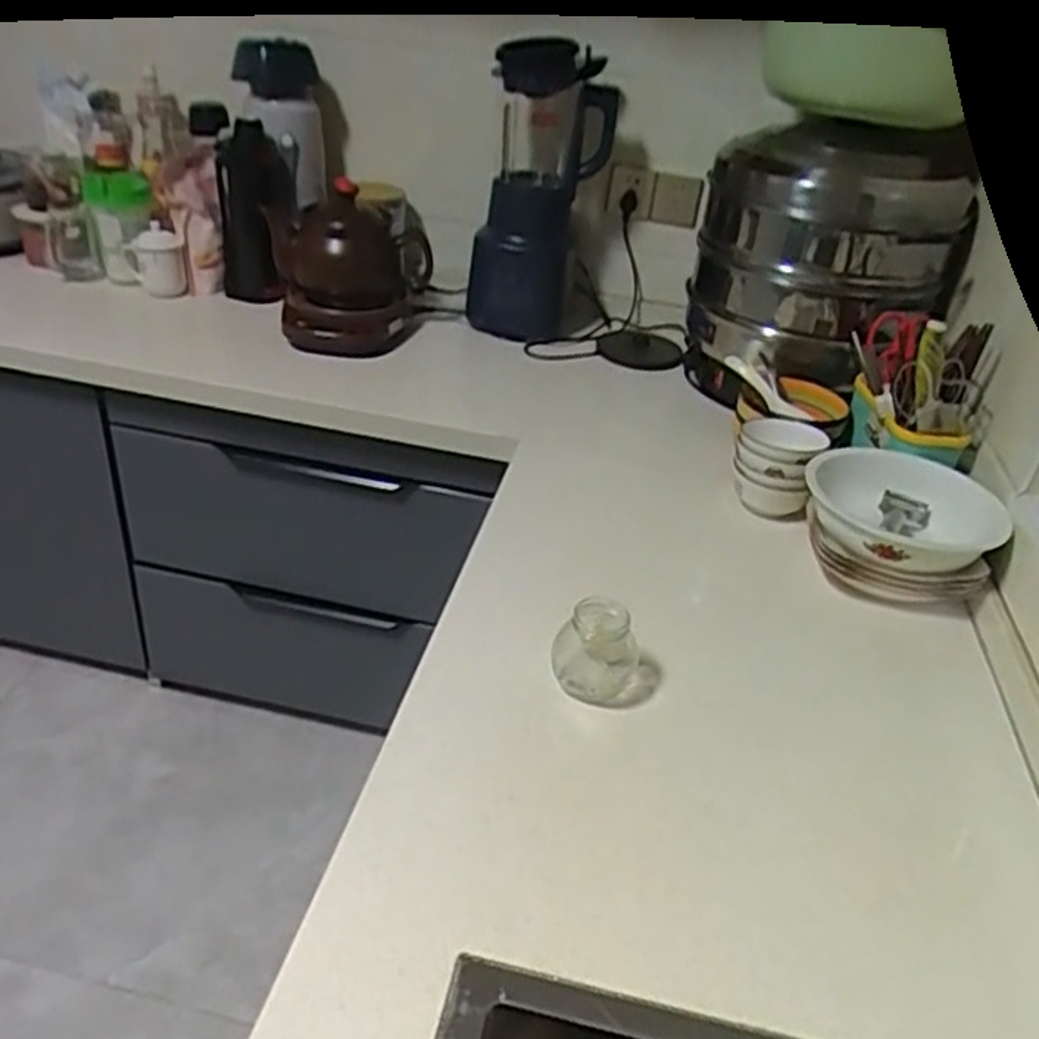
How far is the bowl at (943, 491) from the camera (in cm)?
102.4
